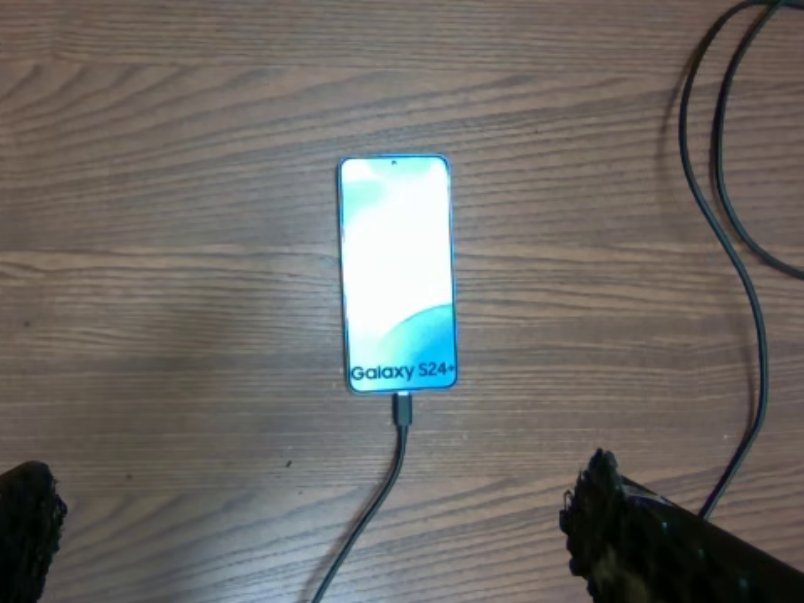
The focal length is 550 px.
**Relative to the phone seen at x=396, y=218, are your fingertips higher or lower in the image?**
Lower.

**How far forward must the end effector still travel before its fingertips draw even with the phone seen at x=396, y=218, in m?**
About 0.280 m.

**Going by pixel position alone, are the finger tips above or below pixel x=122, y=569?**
Above.

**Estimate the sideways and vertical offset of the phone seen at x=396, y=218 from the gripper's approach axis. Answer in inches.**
Right by 1.9 in, down by 1.5 in.

